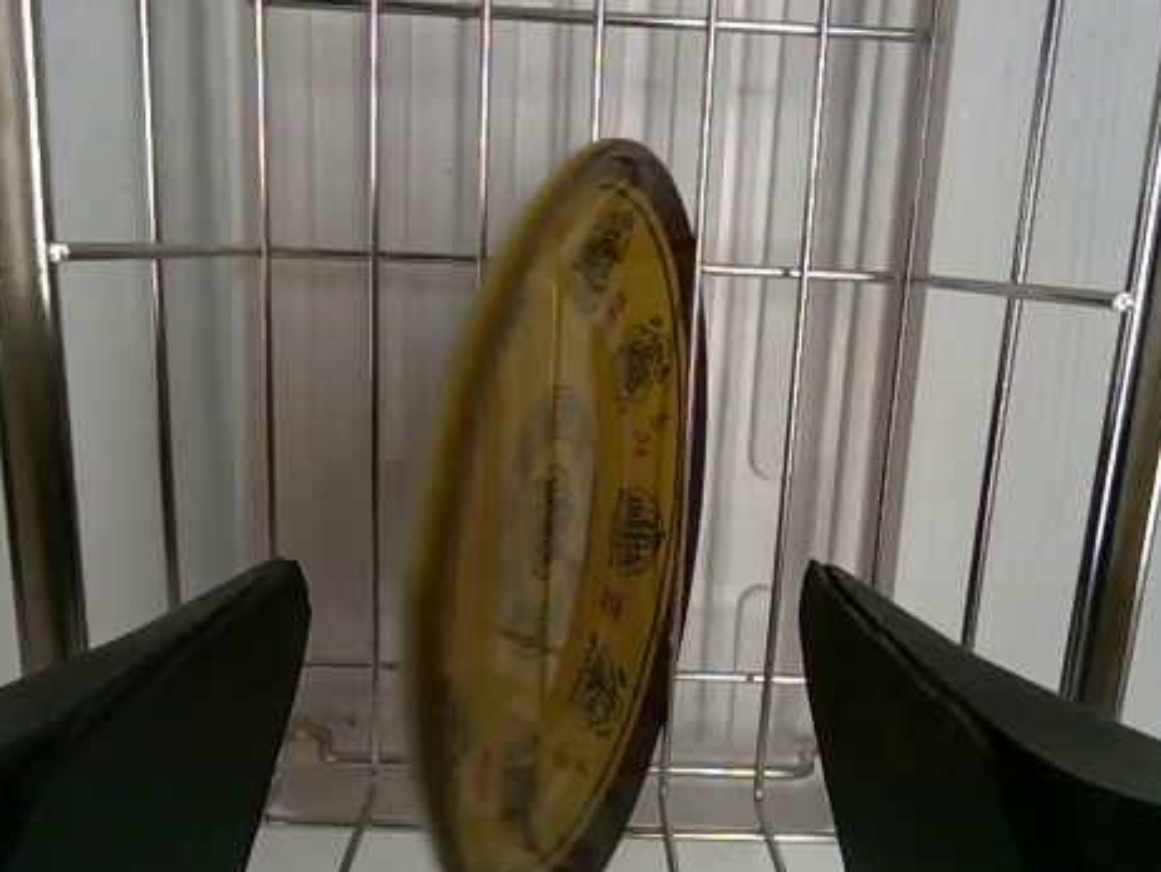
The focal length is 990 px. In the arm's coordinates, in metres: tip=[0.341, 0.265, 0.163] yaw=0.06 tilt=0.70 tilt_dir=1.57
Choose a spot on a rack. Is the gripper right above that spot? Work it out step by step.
Rack: pixel (16, 234)
Spot straight below the gripper: (549, 438)
Gap right in the picture ~ -0.077 m
Gap up in the picture ~ 0.051 m
Picture right, in the arm's axes = (cos(yaw), sin(yaw)) = (cos(0.06), sin(0.06)) = (0.998, 0.060)
Picture up, in the arm's axes = (-sin(yaw), cos(yaw)) = (-0.060, 0.998)
Move = gap right * picture right + gap up * picture up = -0.077 * (0.998, 0.060) + 0.051 * (-0.060, 0.998) = (-0.080, 0.046) m
New position = tip + move = (0.341, 0.265) + (-0.080, 0.046) = (0.261, 0.311) m
Length of the move = sqrt((-0.080)**2 + 0.046**2) = 0.092 m
Lined up (within 0.02 m)? 0.092 >= 0.02, so no
